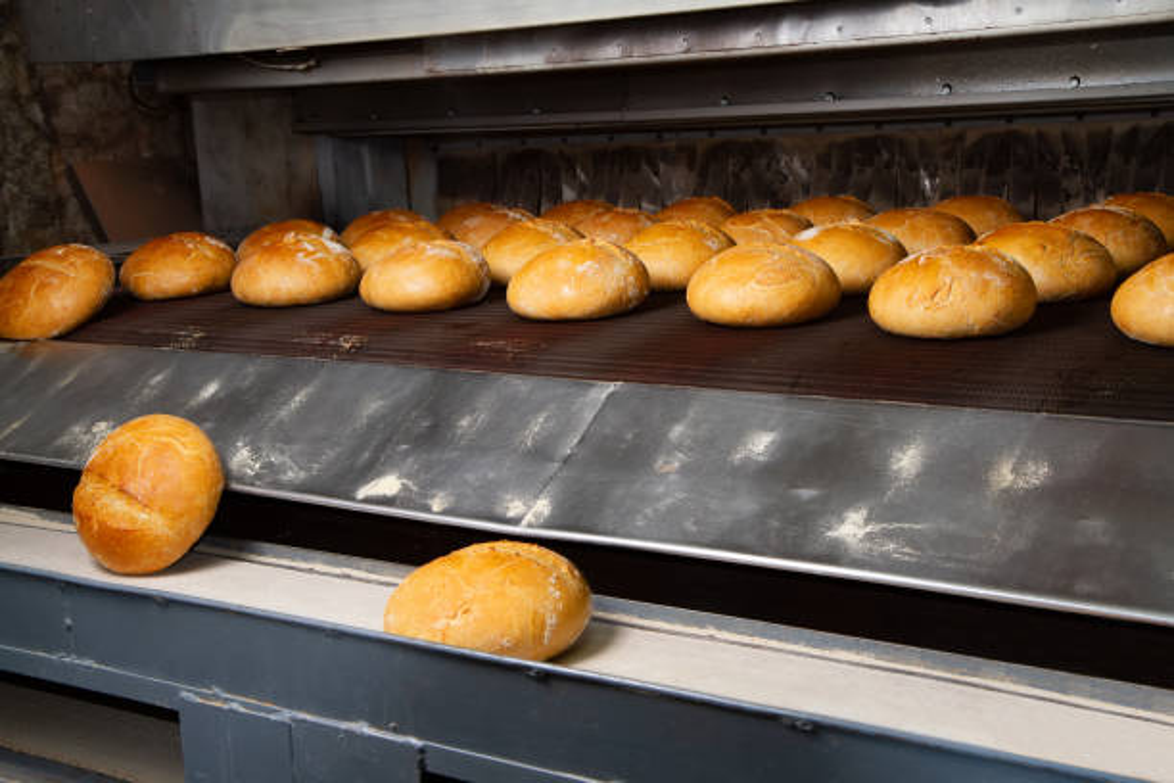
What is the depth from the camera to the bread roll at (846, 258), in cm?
226.6
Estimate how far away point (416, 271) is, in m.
2.32
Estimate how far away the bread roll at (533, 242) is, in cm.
260.2
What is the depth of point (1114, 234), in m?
2.27
